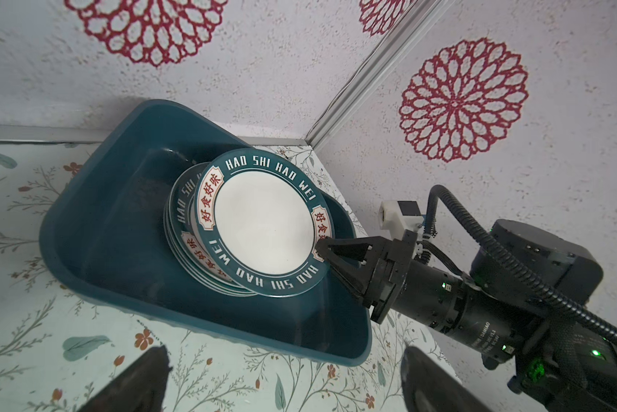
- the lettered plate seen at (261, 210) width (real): 178 mm.
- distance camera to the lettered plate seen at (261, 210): 304 mm.
